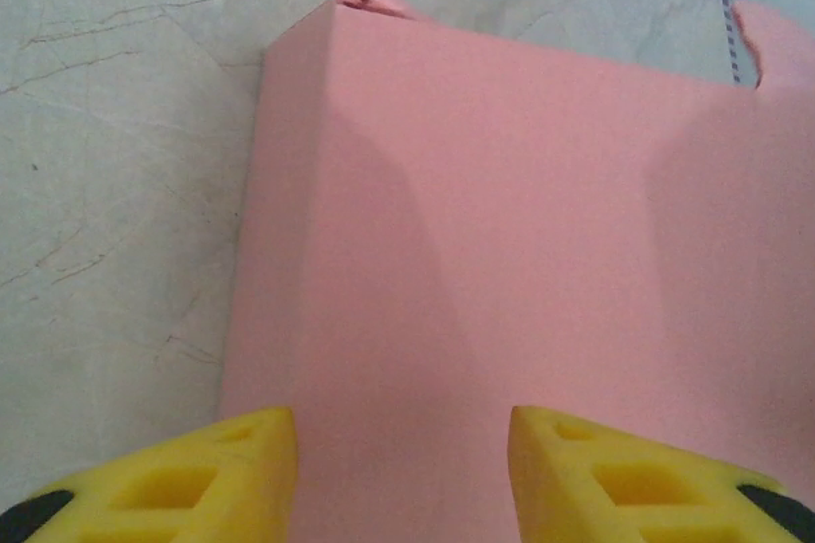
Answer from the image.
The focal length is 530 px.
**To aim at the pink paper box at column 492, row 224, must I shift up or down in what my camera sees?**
Up.

